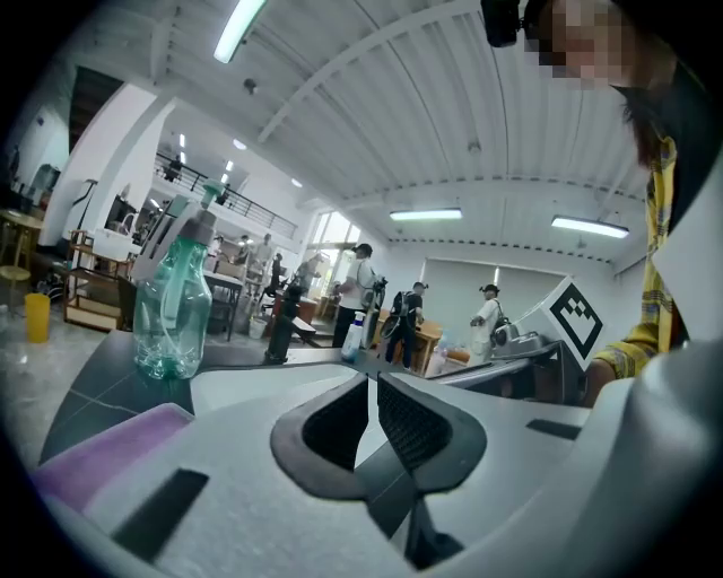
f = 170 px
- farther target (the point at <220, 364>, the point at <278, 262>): The point at <278, 262>
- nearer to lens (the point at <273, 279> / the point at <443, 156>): The point at <443, 156>
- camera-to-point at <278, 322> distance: 0.42 metres
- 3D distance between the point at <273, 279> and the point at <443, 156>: 3.30 metres
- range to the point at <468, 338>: 3.44 metres
